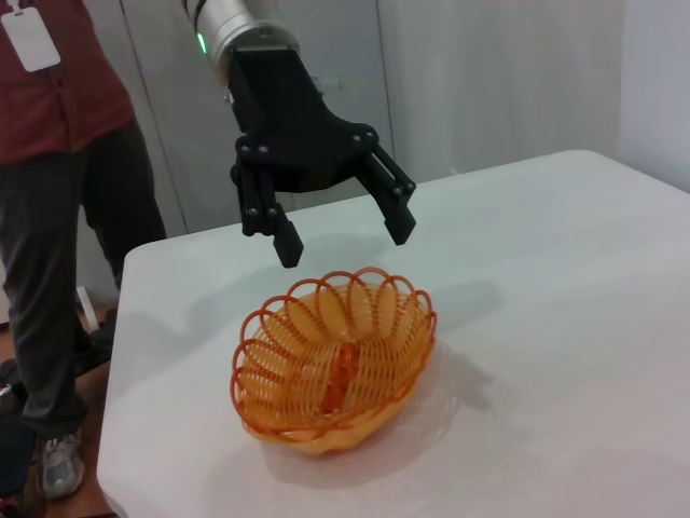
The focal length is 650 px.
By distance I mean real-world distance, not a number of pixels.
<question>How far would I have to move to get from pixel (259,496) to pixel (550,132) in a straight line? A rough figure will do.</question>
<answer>33 inches</answer>
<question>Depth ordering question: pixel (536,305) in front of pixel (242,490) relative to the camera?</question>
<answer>No</answer>
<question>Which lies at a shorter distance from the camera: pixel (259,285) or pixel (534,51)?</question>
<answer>Pixel (259,285)</answer>
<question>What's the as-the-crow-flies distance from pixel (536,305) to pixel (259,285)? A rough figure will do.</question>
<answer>10 inches</answer>
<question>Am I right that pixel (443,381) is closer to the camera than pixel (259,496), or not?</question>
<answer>No</answer>
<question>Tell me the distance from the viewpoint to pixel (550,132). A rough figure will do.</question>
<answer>41 inches</answer>
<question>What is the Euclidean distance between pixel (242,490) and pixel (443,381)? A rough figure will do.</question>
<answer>6 inches</answer>
